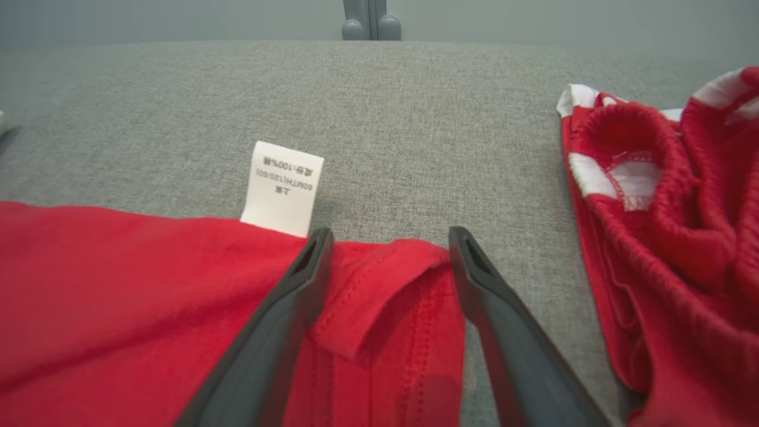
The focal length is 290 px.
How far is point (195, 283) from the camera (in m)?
0.096
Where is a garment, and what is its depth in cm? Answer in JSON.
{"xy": [133, 289], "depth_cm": 10.0}
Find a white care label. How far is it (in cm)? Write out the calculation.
Pixel: (286, 169)
Endpoints: (272, 229), (289, 149)
Span in pixels = √((289 - 272)² + (229 - 149)²) = 82 px
Physical span ≈ 3.0 cm
Depth = focal length × physical span / span in pixels = 290 × 3.0 / 82 = 10.6 cm
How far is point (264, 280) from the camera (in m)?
0.097
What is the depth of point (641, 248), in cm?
8.4
